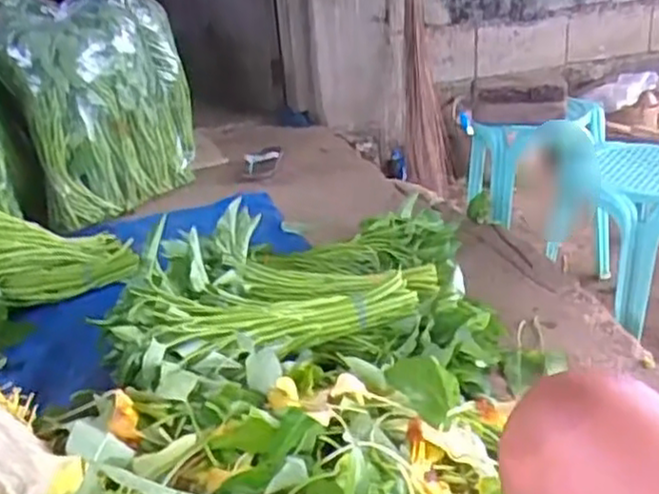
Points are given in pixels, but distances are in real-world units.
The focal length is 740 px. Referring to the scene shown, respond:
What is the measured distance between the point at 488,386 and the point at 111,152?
1094 mm

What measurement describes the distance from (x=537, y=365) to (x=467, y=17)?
1650 mm

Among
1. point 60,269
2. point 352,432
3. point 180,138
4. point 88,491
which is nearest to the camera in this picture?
point 88,491

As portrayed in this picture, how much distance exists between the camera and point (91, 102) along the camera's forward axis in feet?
5.671

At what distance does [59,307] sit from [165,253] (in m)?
0.350

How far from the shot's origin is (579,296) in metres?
1.497

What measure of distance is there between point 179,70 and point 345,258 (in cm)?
83.1

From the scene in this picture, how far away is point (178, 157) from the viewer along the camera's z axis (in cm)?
199.4

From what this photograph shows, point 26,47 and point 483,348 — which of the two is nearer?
point 483,348

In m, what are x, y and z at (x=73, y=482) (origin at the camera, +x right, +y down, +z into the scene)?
(-0.286, 0.263, 0.855)

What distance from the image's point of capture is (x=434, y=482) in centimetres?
84.0

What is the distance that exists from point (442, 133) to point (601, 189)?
105.4 centimetres

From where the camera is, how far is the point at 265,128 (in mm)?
2415

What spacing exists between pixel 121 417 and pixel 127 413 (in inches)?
0.44

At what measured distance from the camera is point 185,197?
2058 millimetres

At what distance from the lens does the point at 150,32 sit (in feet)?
6.103

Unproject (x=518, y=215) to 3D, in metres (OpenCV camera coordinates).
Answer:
(0.630, -0.105, 2.435)

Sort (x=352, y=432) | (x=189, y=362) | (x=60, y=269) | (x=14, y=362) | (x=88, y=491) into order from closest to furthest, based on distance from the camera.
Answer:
(x=88, y=491) < (x=352, y=432) < (x=189, y=362) < (x=14, y=362) < (x=60, y=269)

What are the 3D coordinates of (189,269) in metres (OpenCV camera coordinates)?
(-0.232, 0.037, 1.251)

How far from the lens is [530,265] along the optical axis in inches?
61.88

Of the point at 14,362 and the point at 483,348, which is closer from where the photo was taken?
the point at 483,348

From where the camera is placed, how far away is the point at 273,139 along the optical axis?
2376 mm

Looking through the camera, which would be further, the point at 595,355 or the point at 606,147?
the point at 606,147
